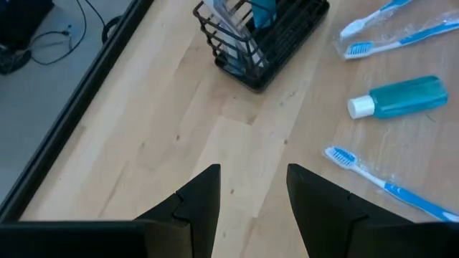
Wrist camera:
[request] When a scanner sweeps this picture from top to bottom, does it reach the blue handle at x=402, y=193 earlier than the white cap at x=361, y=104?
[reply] no
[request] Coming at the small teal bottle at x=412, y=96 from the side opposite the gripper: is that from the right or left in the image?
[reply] right
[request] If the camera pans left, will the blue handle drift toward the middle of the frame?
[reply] no
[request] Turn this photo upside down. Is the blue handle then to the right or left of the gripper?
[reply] left
